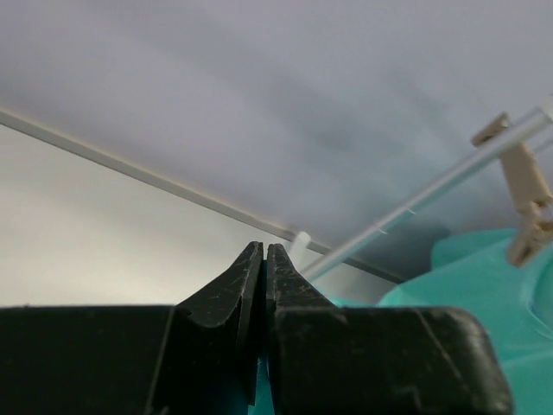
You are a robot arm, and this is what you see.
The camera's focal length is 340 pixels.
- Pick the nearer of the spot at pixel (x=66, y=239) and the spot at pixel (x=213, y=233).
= spot at pixel (x=66, y=239)
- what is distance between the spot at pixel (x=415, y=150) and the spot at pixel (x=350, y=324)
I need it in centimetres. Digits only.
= 63.5
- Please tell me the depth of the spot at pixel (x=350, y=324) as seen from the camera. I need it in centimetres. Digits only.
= 3.3
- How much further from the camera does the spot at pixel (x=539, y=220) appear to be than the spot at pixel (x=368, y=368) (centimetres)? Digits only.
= 24.2
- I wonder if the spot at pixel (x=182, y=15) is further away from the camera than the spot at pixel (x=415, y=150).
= no
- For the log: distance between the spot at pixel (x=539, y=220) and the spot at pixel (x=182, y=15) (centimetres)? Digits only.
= 45.6
